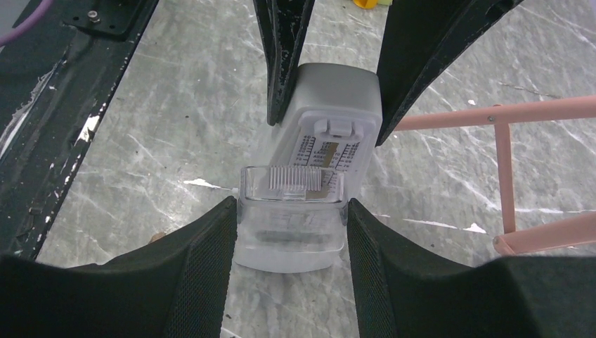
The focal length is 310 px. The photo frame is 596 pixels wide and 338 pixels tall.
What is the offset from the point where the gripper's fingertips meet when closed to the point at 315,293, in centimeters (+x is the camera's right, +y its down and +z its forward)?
(1.7, 9.8, 13.3)

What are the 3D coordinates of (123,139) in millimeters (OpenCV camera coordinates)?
(-184, -29, 310)

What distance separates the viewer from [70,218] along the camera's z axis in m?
0.272

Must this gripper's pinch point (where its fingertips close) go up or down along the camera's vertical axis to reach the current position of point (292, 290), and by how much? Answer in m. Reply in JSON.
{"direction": "down", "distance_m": 0.094}

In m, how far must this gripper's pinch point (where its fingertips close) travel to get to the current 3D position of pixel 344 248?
0.173

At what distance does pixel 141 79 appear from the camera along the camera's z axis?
34.0 centimetres

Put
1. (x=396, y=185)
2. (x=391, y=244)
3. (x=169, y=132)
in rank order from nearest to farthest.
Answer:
(x=391, y=244) → (x=169, y=132) → (x=396, y=185)

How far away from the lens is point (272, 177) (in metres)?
0.103

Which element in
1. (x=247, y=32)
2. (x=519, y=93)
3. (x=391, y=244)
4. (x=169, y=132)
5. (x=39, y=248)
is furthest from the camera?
(x=519, y=93)

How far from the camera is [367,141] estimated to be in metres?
0.133

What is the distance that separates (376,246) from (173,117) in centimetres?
30.1

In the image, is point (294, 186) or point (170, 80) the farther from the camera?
point (170, 80)

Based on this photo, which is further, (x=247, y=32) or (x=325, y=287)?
(x=247, y=32)

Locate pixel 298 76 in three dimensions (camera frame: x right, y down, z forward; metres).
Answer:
(-0.002, -0.039, 0.132)

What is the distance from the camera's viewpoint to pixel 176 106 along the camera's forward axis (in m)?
0.334

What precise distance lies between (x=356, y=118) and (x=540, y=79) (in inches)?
18.91

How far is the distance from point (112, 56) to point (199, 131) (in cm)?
13.8

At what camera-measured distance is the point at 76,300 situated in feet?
0.159

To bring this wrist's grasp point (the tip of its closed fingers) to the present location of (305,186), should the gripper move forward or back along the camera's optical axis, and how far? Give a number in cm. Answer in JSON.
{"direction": "back", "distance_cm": 4.4}

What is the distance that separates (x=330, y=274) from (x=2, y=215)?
29.5 cm

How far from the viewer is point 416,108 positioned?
39.1cm

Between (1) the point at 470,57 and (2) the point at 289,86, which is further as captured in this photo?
(1) the point at 470,57

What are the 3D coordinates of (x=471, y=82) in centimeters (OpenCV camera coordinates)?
(23.6, -12.0, 42.6)

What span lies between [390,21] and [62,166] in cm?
31.3

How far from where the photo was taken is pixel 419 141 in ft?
1.215

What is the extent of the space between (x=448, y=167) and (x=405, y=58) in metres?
0.266

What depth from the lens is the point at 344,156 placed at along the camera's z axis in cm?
13.5
